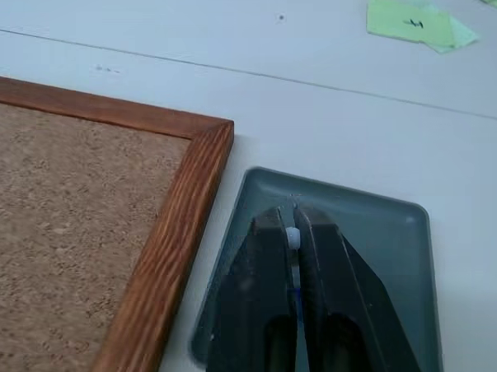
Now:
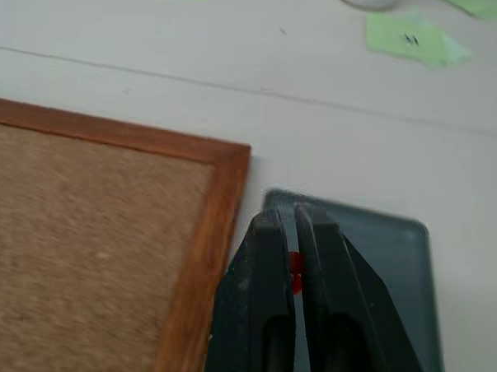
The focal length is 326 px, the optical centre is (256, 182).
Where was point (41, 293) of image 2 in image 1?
out of view
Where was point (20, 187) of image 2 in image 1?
out of view
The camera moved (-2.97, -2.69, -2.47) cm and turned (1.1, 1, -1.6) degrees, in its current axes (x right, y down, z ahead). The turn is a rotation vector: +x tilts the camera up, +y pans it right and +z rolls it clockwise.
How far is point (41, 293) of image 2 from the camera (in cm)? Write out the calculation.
In image 1: out of view, so can't triangulate
Depth by eye ≈ 14.8 cm
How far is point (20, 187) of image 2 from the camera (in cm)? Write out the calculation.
In image 1: out of view, so can't triangulate
Depth by eye ≈ 18.0 cm
